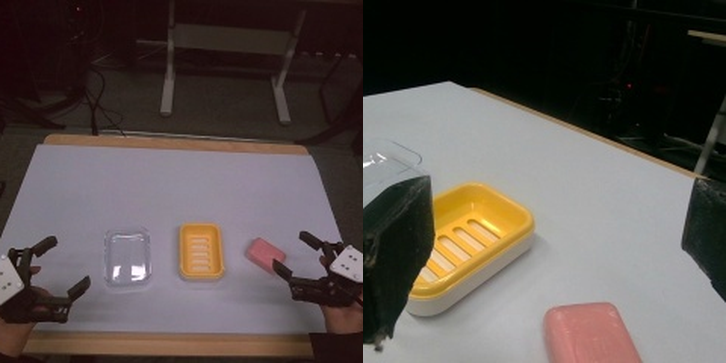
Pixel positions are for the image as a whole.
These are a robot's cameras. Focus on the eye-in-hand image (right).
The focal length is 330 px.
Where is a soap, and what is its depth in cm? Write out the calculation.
Pixel: (590, 333)
Edge pixels: (545, 332), (628, 332)
Size in the image = 628 - 545 = 83 px
True size ~ 5.4 cm
Depth = focal length * true size / size in the image = 330 * 5.4 / 83 = 21.5 cm
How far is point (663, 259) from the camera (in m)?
0.319
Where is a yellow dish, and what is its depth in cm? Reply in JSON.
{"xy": [466, 239], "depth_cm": 30.4}
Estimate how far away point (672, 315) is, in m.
0.265
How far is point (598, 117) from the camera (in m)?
1.748
